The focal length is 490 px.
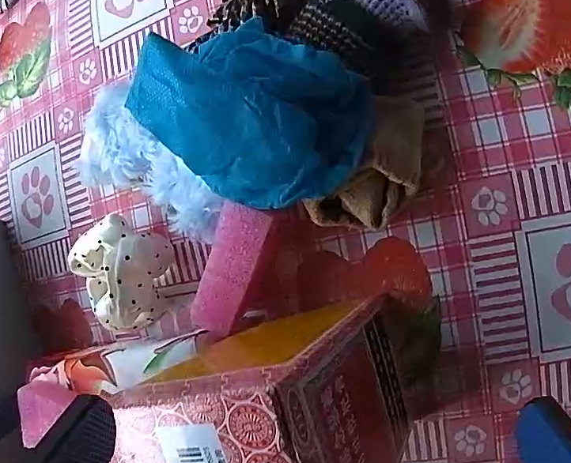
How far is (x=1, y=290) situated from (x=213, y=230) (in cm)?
22.6

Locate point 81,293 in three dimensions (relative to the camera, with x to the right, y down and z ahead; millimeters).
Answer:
(-153, 45, 341)

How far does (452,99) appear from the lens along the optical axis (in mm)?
236

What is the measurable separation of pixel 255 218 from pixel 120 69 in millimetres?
173

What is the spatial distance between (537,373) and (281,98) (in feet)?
0.625

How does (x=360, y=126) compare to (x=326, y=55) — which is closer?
(x=326, y=55)

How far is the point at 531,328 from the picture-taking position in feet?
0.748

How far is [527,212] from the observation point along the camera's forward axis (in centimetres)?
22.7

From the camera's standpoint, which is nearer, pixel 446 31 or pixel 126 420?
pixel 126 420

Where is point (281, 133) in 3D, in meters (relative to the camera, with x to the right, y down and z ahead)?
(-0.002, -0.036, 0.175)

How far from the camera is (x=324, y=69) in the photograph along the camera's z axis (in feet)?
0.588

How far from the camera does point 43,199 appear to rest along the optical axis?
0.352 meters

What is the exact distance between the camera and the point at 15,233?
14.59 inches

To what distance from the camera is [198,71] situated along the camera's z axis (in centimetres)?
16.4

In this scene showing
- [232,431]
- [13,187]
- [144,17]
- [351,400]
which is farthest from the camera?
[13,187]

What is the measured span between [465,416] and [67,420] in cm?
22.0

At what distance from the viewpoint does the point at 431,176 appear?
24.4 cm

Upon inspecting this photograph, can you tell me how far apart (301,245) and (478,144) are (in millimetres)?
111

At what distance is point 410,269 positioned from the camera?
252 mm

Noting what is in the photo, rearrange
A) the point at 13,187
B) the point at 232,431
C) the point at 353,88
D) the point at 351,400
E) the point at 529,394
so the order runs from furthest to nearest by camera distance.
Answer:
the point at 13,187
the point at 529,394
the point at 353,88
the point at 351,400
the point at 232,431

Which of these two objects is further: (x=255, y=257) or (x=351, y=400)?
(x=255, y=257)

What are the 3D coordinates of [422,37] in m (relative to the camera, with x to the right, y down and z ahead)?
(0.072, -0.105, 0.240)
